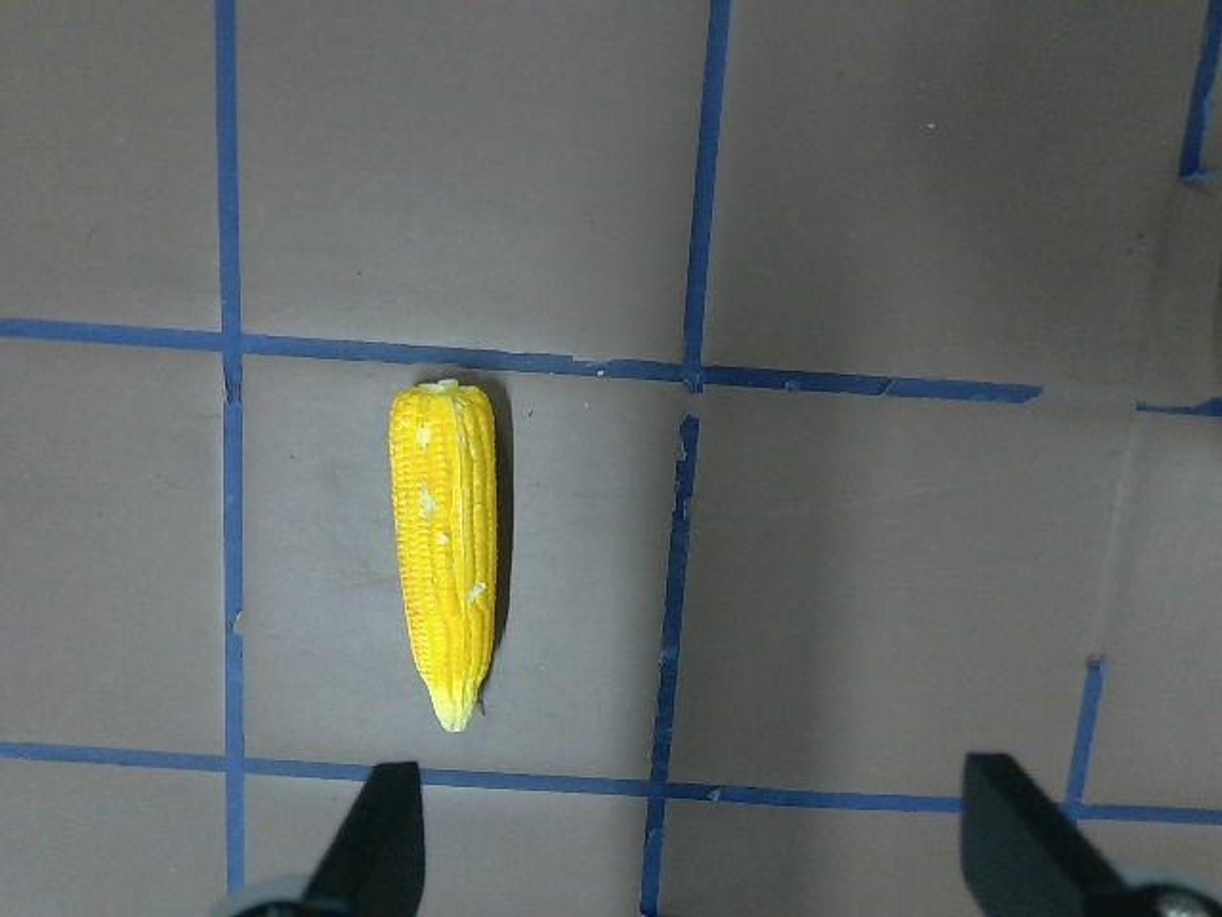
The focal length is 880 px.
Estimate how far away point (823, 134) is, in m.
0.439
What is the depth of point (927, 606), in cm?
48.6
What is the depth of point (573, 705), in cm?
49.5
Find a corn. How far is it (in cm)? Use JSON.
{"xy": [443, 449], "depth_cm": 41.8}
